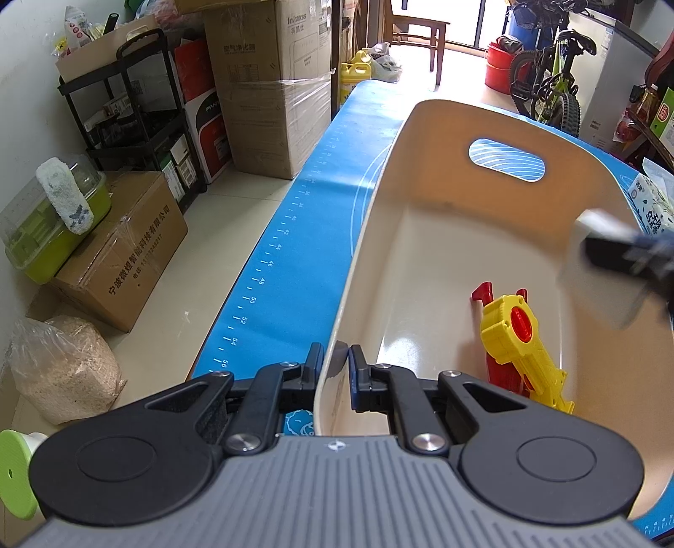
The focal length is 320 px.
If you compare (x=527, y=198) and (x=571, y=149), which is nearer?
(x=571, y=149)

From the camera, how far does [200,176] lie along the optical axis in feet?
3.135

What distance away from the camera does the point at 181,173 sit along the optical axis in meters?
0.864

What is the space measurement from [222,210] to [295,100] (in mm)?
408

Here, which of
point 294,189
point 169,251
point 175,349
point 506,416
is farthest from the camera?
point 169,251

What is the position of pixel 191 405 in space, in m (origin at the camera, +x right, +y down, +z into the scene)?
(-0.041, 0.035, 0.074)

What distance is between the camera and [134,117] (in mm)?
653

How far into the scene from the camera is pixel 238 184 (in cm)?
100.6

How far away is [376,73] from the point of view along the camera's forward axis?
4.513 ft

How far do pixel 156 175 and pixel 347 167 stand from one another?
2.053ft

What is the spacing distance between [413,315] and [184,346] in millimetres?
625

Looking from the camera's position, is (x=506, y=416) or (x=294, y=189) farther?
(x=294, y=189)

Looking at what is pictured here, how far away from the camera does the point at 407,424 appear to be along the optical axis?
6.7 centimetres

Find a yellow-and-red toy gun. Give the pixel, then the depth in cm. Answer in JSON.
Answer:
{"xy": [520, 337], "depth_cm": 17.8}

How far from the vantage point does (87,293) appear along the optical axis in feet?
1.741

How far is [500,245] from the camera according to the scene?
0.926 ft

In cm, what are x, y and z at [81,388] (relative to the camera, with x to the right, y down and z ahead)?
(-57.0, 24.7, 48.8)

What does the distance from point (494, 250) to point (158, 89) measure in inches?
37.69
